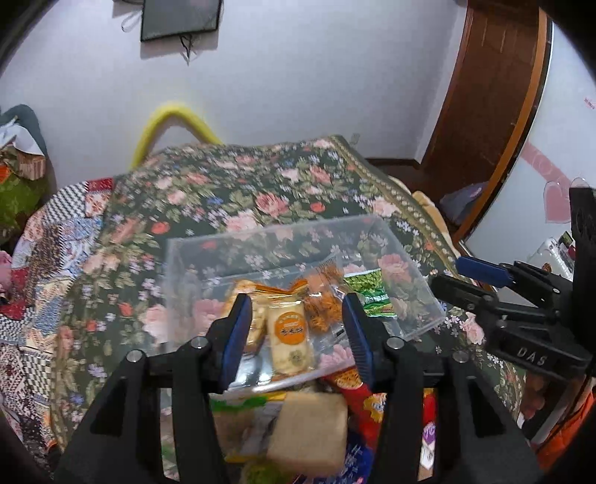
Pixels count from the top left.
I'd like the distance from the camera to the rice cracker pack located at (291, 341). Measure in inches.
Looks like 7.7 in.
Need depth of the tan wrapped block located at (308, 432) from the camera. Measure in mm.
That's 128 mm.
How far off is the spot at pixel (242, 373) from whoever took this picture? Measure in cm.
It's 20.0 cm away.
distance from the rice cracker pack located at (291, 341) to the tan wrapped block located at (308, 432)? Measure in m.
Estimated: 0.087 m.
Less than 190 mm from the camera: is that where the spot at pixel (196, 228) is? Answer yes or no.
no
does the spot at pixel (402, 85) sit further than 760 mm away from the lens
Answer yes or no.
yes
